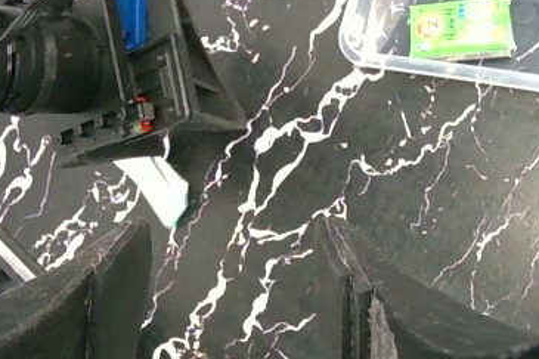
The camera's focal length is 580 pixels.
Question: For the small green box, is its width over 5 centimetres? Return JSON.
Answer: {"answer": false}

